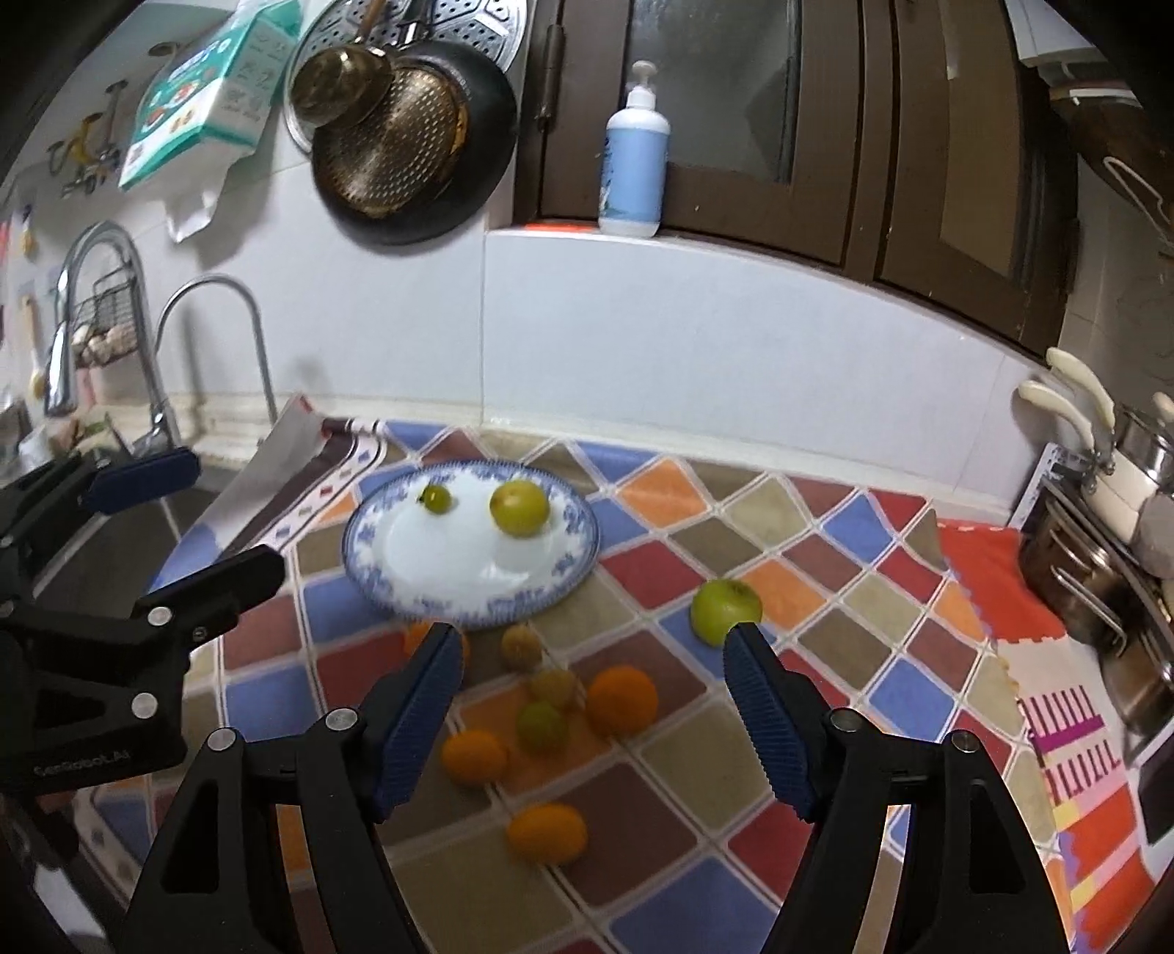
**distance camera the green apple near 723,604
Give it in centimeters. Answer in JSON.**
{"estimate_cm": 28.2}

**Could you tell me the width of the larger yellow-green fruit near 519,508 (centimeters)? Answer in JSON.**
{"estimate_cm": 4.6}

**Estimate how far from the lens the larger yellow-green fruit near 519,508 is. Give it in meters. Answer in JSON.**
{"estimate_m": 0.355}

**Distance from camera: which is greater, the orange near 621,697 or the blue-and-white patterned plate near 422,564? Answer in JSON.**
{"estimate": "blue-and-white patterned plate"}

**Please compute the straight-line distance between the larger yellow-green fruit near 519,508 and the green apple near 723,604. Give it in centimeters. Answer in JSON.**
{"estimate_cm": 17.2}

